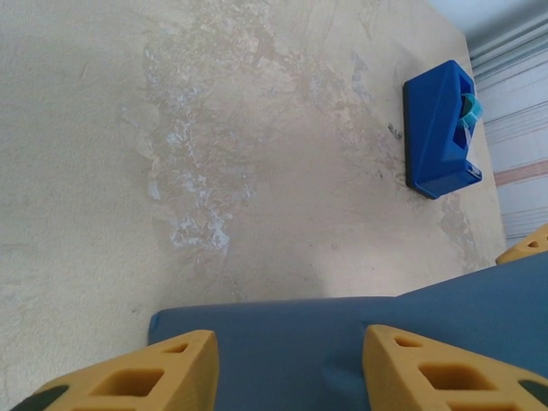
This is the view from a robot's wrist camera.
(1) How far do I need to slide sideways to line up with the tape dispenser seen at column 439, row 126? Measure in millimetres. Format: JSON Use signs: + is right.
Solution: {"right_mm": 175}
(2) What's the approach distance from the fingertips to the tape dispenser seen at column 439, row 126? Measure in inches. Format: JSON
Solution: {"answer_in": 13.5}
